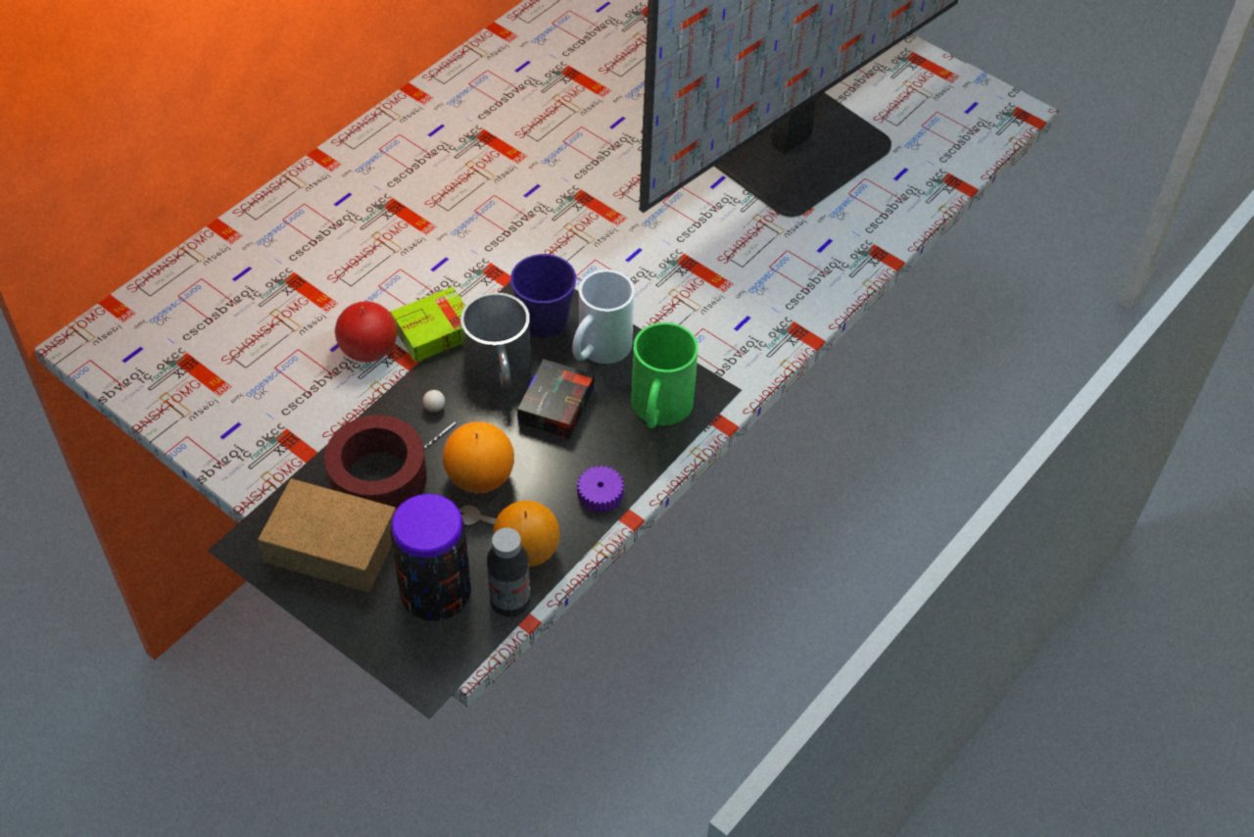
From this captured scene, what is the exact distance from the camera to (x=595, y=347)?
2.012m

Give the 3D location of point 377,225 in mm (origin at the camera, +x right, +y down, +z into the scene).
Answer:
(-330, -255, 2168)

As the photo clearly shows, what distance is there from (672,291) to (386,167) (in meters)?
0.445

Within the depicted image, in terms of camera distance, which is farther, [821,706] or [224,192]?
[224,192]

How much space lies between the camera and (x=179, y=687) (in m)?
2.606

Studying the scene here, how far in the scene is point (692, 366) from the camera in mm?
1911

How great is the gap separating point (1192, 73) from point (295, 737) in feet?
7.798

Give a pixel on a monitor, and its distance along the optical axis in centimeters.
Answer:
(759, 86), 207.6 centimeters

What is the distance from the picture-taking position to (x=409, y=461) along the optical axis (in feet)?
6.156

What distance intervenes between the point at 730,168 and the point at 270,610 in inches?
42.61

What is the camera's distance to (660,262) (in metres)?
2.141

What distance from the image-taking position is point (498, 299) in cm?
200.1

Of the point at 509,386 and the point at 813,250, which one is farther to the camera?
the point at 813,250

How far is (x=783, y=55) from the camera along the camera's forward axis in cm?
207.0

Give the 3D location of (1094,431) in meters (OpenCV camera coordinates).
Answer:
(0.544, 0.015, 1.904)

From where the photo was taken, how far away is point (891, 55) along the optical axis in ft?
7.883

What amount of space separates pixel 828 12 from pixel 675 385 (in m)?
0.544

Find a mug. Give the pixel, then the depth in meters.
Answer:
[496, 326], 2.042 meters

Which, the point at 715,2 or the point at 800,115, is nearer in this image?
the point at 715,2
